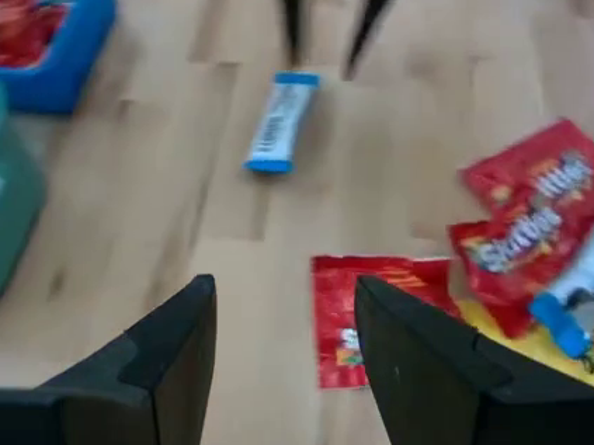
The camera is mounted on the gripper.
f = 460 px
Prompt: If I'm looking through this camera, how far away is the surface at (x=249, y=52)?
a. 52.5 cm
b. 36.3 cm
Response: b

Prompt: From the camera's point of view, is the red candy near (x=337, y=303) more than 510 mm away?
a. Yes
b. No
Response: b

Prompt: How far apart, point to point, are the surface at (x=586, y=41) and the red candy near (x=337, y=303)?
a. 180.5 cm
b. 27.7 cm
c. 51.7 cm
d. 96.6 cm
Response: b

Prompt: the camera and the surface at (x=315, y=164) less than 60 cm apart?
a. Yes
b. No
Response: a

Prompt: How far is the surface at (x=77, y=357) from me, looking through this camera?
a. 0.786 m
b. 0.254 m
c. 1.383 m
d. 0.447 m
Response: b

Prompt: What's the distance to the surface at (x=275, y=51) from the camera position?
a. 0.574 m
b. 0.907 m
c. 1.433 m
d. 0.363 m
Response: d

